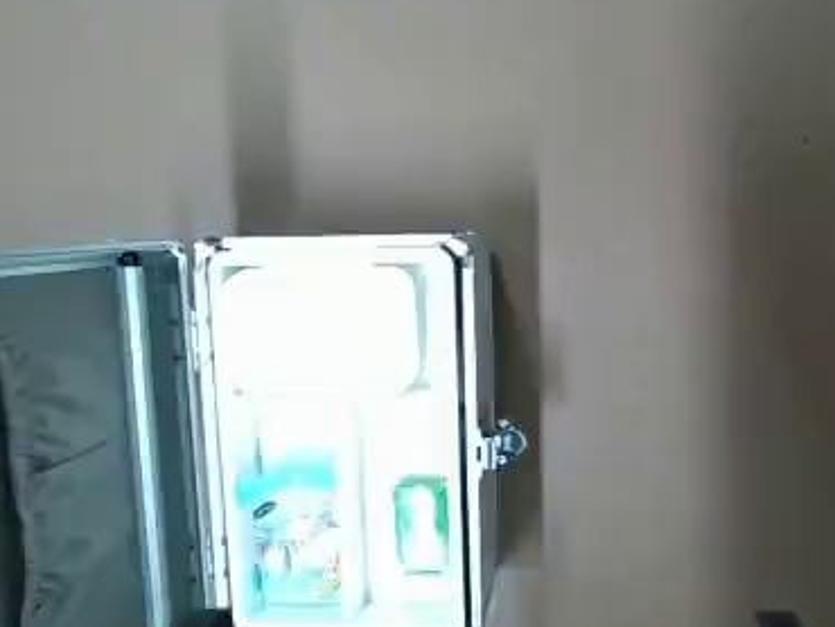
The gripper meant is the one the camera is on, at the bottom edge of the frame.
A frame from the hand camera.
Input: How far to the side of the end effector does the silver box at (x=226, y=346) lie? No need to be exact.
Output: left by 18 centimeters
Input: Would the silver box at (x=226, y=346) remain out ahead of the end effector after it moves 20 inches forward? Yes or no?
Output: no
